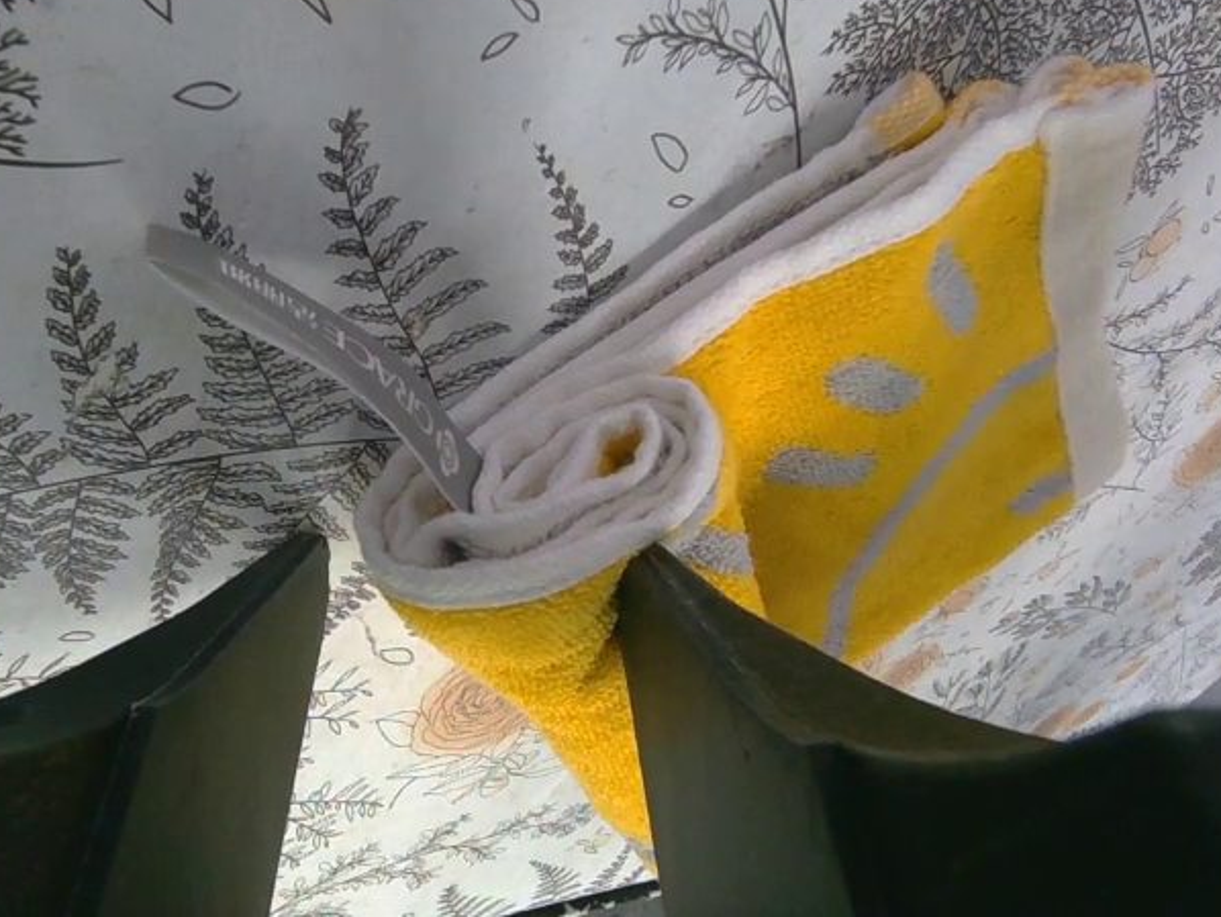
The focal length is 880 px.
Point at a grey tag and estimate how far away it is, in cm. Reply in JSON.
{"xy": [260, 303], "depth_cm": 11.2}
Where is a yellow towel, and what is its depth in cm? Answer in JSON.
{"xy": [825, 411], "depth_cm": 15.5}
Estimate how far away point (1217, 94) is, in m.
0.18
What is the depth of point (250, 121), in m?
0.10
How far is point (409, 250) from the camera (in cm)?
12.3
